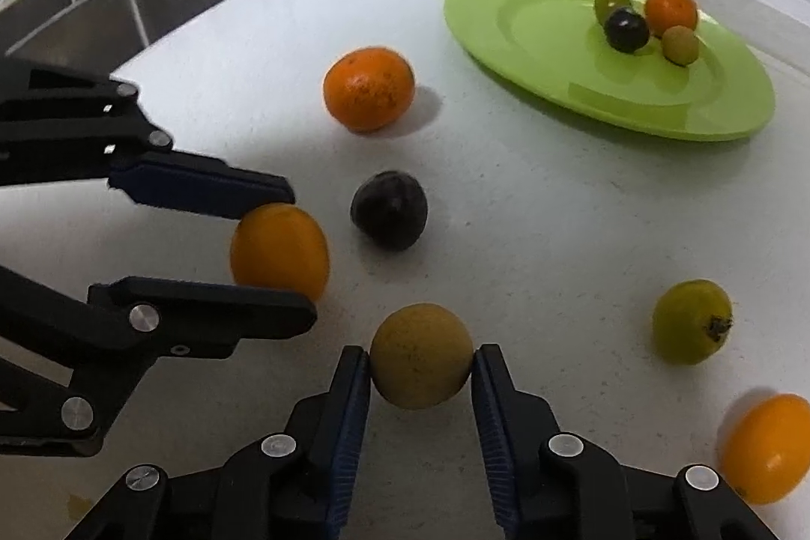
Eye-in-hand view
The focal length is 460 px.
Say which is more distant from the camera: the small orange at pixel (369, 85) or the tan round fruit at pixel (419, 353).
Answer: I think the small orange.
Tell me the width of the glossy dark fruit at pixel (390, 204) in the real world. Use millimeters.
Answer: 26 mm, roughly.
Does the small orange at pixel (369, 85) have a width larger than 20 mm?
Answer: Yes
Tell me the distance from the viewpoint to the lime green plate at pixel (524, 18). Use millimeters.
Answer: 273 mm.
